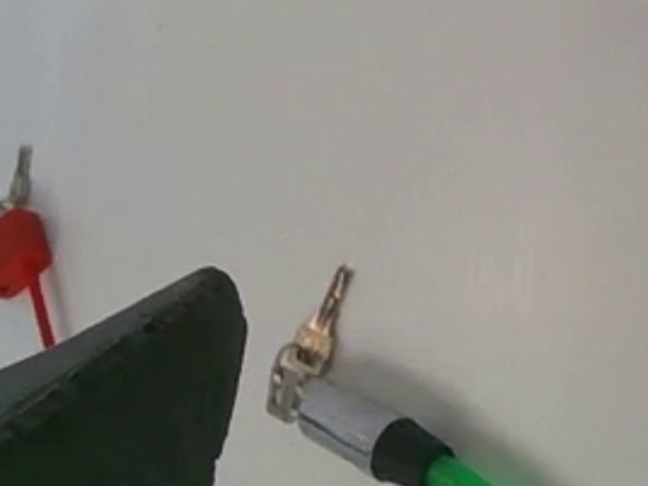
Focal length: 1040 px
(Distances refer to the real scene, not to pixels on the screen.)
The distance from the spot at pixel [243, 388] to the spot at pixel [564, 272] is fifteen centimetres.
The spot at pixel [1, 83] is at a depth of sixty-two centimetres.
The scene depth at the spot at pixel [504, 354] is thirty-four centimetres.
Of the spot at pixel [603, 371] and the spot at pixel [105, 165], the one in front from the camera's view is the spot at pixel [603, 371].
